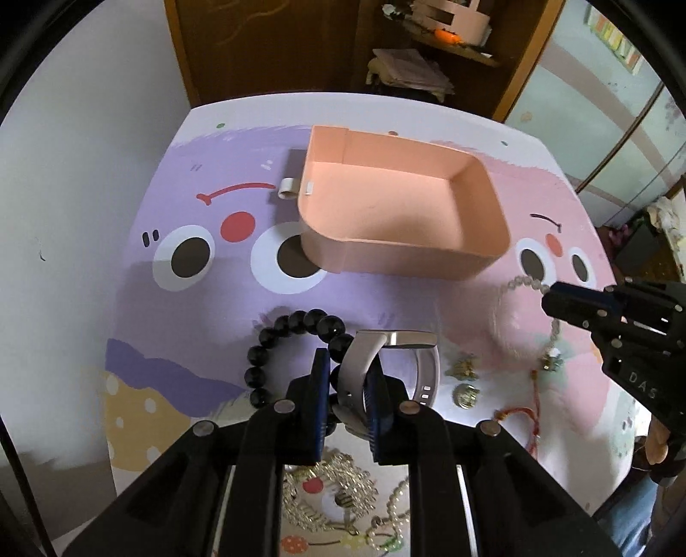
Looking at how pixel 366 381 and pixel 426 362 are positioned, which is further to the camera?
pixel 426 362

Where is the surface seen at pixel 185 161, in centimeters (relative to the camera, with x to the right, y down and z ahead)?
(-18.6, -15.5, 24.8)

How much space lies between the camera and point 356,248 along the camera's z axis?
6.76 inches

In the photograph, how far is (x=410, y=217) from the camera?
23.4cm

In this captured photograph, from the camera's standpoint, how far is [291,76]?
38.45 inches

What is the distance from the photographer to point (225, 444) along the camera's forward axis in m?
0.063

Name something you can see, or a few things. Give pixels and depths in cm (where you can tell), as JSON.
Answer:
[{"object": "watch band", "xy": [422, 364]}, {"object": "pink tray", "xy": [428, 253], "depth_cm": 17.5}]

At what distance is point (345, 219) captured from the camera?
0.746ft

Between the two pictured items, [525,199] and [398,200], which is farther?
[525,199]

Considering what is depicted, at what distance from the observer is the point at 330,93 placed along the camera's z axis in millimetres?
315

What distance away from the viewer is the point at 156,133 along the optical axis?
0.761m

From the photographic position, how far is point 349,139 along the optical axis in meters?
0.212

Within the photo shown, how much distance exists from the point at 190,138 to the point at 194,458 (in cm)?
36.4

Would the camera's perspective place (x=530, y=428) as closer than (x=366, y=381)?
No

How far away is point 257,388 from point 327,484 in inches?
3.40

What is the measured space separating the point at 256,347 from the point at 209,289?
0.067 metres

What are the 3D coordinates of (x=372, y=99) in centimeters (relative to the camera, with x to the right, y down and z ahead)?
(4.6, -28.5, 31.7)

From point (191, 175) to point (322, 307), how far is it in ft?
0.698
